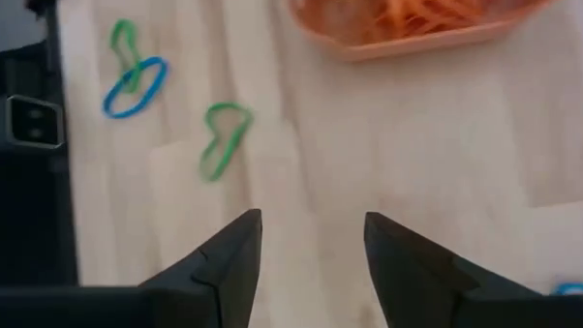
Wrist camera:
Could you tell me how far apart pixel column 155, row 193 and pixel column 350, row 293 really are in cm? Number only.
18.1
Pixel column 147, row 311 — depth in cm? Number only.
3.4
Which is nearest the camera out of pixel column 275, row 129 and pixel column 419, row 212?
pixel column 419, row 212
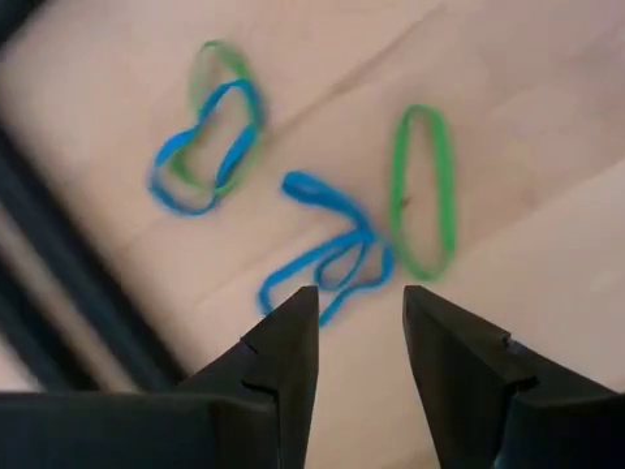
Could you tell me how far apart pixel column 50, row 355 and pixel column 560, row 349 really are in cm? Number only.
26.1
Pixel column 504, row 57 — depth in cm? Number only.
16.3
Which is nearest the camera out of pixel column 257, row 146 and pixel column 470, row 438?
pixel column 470, row 438
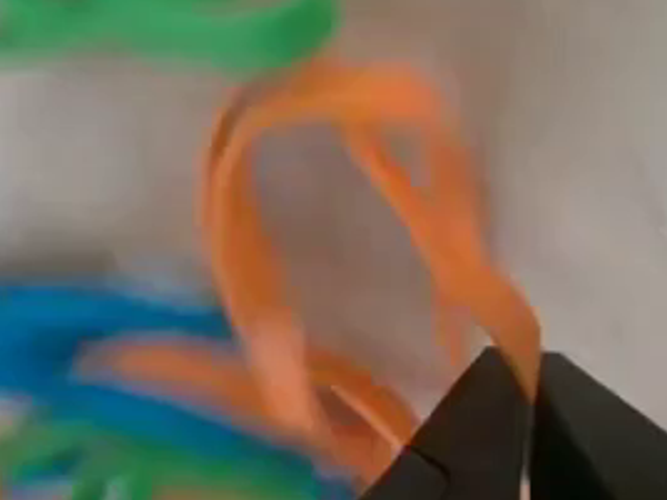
Could you tell me how far apart pixel column 212, row 242 and pixel column 332, row 172 really are in cm? Number only.
1.7
Pixel column 158, row 235 — depth in cm? Number only.
10.9
